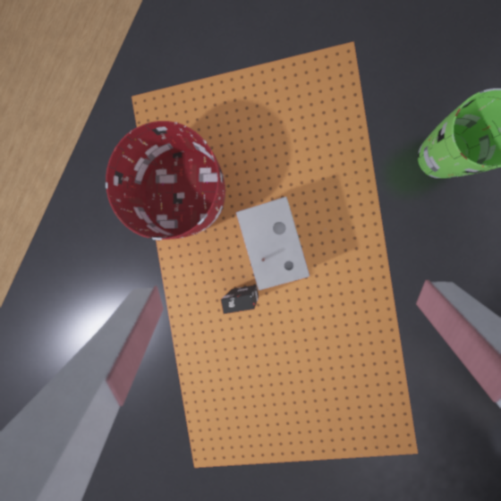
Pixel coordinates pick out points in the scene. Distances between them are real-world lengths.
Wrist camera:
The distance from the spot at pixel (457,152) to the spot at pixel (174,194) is 38.0 centimetres.
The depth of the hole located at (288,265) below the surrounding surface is 2.2 centimetres.
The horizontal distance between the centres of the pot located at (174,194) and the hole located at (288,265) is 19.9 centimetres.
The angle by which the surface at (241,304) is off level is 0 degrees.
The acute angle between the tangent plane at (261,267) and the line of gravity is 90 degrees.
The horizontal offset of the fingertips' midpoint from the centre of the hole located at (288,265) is 1.7 centimetres.
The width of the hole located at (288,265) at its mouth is 1.3 centimetres.
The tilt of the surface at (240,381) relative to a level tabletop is 0 degrees.
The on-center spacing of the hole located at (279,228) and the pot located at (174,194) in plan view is 16.4 centimetres.
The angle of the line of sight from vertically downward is 7 degrees.
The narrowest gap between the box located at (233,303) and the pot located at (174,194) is 9.6 centimetres.
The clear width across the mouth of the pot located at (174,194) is 14.9 centimetres.
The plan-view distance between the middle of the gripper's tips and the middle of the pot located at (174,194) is 18.3 centimetres.
